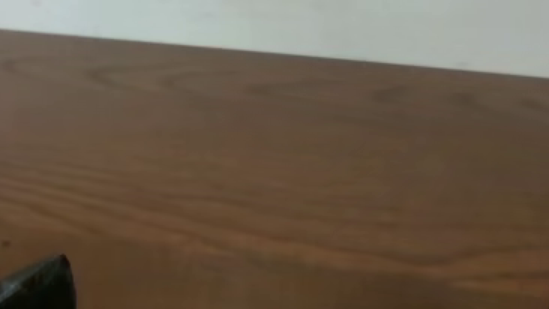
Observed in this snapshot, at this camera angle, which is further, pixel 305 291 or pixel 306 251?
pixel 306 251

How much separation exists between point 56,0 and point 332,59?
0.37 metres

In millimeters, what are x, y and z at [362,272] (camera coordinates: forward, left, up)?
(323, -59, -77)

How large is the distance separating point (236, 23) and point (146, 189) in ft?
0.97

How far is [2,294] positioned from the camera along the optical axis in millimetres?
80

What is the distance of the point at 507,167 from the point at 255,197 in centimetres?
22.3

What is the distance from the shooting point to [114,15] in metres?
0.64

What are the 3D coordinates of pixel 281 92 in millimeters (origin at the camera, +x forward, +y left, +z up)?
(534, -9, 69)

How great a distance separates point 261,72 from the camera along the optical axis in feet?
1.89

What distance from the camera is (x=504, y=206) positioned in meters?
0.37

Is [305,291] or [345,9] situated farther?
[345,9]

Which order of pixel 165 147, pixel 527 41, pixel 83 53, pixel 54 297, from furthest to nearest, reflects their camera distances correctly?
pixel 83 53, pixel 527 41, pixel 165 147, pixel 54 297

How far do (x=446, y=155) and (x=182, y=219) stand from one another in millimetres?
237

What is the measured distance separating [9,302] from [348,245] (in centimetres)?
28.1

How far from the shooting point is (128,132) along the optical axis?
18.40 inches

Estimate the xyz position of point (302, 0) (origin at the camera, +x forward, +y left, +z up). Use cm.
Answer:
(57.8, -3.4, 18.6)

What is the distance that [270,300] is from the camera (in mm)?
305

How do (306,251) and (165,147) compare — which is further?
(165,147)

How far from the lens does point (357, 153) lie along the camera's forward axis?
436mm

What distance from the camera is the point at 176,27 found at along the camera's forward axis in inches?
24.93

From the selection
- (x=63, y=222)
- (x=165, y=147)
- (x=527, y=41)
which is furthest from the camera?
(x=527, y=41)

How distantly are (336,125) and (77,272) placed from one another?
26.1 centimetres

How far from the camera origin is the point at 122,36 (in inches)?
25.91
